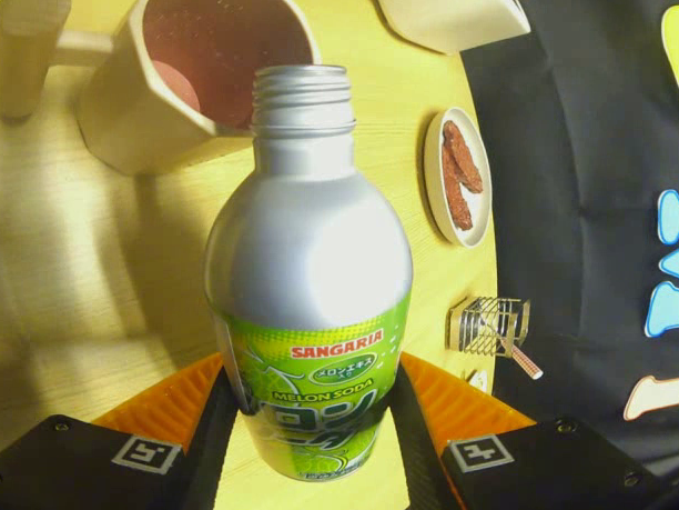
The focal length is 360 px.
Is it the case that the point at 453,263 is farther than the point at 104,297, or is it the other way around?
the point at 453,263

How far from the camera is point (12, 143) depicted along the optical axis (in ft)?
0.423

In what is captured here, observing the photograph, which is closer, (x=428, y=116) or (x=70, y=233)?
(x=70, y=233)

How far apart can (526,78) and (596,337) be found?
630 millimetres

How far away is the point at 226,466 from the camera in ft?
0.715

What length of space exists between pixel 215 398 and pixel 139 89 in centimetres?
11.7

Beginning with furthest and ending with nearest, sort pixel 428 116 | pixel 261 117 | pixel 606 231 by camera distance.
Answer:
pixel 606 231, pixel 428 116, pixel 261 117

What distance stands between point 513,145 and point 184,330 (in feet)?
2.273

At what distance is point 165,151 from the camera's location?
0.429ft

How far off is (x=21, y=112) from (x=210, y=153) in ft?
0.335

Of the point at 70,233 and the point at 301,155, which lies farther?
the point at 70,233

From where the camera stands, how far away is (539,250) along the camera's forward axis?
66.7 cm

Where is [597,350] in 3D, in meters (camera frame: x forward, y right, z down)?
(0.620, 0.562, 0.257)

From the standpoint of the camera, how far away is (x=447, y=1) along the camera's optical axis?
12.22 inches

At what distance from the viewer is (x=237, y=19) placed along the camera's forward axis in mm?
126

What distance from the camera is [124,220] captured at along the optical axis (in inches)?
7.14

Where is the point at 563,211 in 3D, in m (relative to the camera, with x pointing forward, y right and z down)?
(0.616, 0.443, -0.083)

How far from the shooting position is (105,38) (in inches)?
3.18

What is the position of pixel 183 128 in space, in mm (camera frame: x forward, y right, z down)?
(104, -51, -47)

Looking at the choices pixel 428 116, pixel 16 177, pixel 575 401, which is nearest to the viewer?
pixel 16 177

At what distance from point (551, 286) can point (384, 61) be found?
1.954ft

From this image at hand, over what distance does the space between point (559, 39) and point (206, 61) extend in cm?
71.1

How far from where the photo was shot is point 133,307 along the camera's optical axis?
185mm
